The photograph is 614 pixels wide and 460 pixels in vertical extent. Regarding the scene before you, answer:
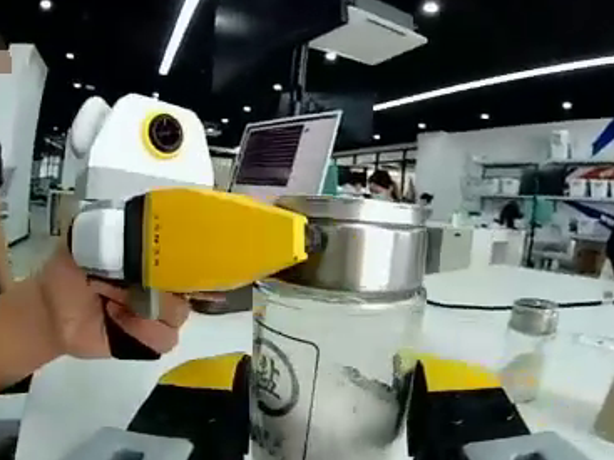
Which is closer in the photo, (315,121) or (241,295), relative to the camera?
(241,295)

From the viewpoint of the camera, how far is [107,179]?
152 mm

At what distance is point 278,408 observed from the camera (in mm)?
90

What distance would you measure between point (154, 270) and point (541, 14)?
3.887 metres

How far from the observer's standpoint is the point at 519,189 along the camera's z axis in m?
3.438

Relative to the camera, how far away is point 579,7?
206.4cm

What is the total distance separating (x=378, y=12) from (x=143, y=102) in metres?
3.078

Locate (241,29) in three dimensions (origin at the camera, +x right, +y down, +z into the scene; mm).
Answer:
(-185, -537, 834)

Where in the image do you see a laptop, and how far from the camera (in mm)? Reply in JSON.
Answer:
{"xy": [283, 153], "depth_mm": 810}

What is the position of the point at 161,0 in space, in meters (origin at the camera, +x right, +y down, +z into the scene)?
(-1.618, -2.401, 2.974)

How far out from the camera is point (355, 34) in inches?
114.25

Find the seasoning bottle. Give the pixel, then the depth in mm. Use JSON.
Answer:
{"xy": [330, 383], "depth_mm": 84}

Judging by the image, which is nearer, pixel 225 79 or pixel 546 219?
pixel 225 79

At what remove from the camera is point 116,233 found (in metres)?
0.099

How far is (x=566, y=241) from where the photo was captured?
3.197m

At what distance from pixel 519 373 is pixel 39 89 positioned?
578.6cm

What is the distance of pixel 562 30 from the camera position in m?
2.524

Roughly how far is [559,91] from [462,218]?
8.419ft
